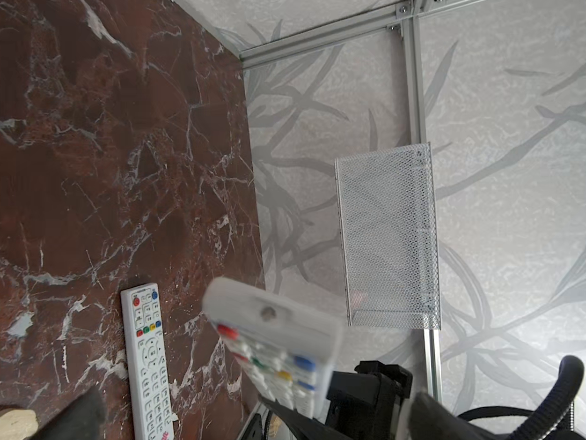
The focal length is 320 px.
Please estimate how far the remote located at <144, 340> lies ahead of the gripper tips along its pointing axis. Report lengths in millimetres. 205 mm.
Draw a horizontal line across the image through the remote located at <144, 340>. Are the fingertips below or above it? Below.
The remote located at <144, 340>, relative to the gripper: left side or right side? Left.
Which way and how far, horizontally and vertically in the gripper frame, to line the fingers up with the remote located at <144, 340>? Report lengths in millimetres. Left 119 mm / down 173 mm.
